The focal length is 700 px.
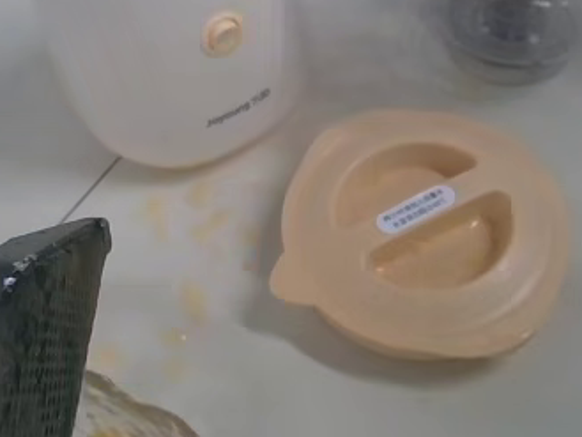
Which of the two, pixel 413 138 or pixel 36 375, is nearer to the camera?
pixel 36 375

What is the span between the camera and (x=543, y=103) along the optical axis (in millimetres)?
368

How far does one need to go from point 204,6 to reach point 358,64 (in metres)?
0.126

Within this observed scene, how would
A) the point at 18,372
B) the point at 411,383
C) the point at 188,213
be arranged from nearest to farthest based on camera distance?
1. the point at 18,372
2. the point at 411,383
3. the point at 188,213

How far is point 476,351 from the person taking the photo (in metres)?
0.268

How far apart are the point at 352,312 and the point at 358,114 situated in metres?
0.133

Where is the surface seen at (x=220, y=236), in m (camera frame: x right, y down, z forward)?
(-0.034, 0.008, 0.334)

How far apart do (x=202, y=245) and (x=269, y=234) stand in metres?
0.032

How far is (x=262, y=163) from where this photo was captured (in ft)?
1.175

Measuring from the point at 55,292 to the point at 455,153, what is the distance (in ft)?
0.881

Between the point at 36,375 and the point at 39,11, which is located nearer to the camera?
the point at 36,375

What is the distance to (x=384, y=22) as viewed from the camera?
16.27 inches

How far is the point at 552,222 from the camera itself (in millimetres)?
301

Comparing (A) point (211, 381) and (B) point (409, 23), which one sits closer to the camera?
(A) point (211, 381)

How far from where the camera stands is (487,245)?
0.981 feet

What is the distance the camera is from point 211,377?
28.9 centimetres

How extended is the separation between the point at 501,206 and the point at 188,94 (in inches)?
5.91

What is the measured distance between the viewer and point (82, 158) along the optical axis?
14.74 inches

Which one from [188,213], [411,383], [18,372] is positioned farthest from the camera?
[188,213]

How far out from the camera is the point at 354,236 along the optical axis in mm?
296

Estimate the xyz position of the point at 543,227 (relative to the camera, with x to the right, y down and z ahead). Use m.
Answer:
(0.108, 0.003, 0.300)

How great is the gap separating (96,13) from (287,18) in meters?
0.093

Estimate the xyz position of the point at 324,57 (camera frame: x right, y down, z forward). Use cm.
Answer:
(1.9, -9.4, 40.0)
